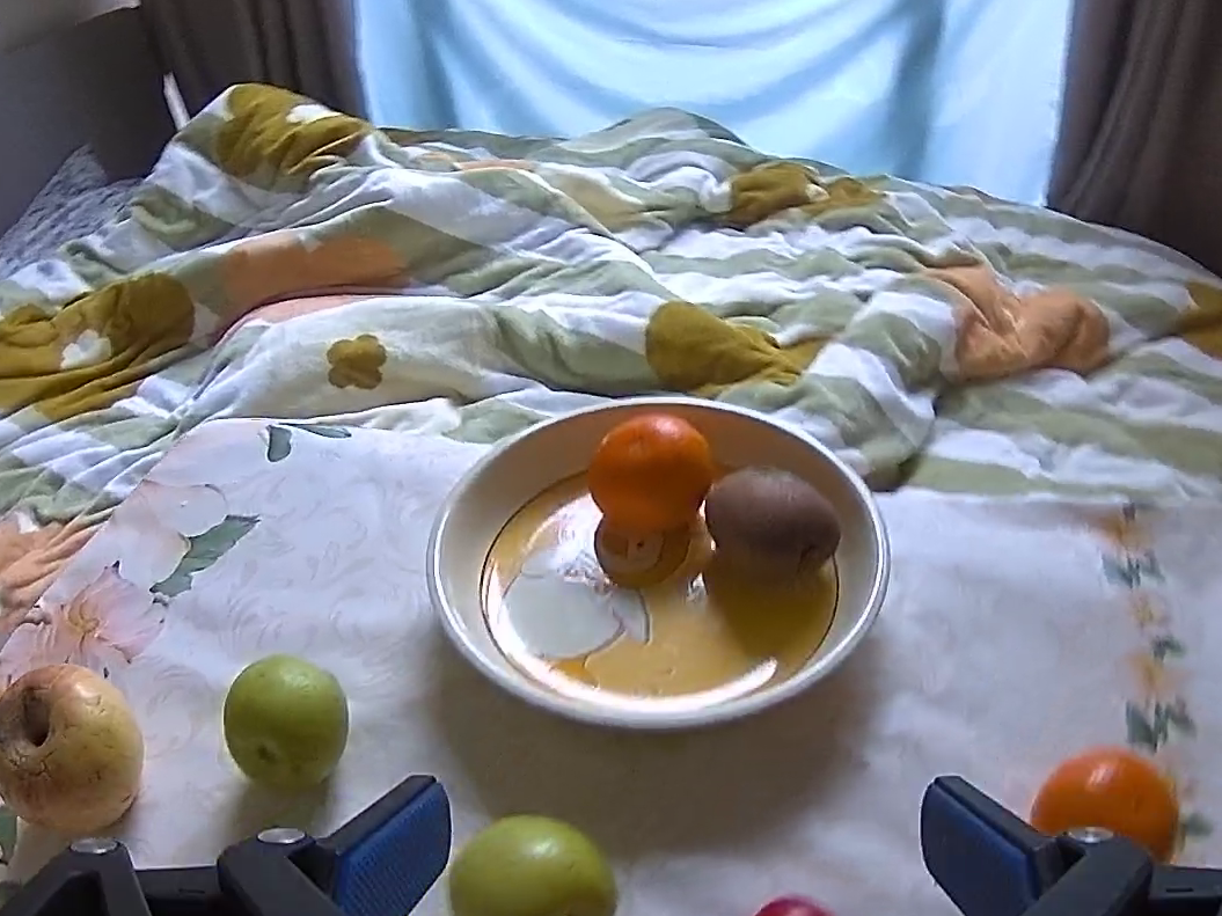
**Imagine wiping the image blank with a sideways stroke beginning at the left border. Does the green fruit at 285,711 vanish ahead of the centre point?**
yes

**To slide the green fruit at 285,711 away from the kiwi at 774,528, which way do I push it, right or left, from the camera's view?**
left

